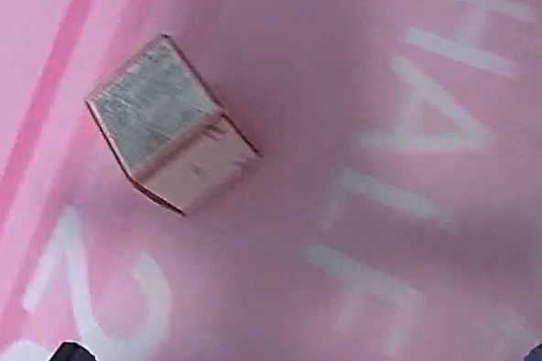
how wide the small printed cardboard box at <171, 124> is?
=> 39 mm.
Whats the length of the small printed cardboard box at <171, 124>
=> 58 mm.
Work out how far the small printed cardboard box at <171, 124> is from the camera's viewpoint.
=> 181 mm.
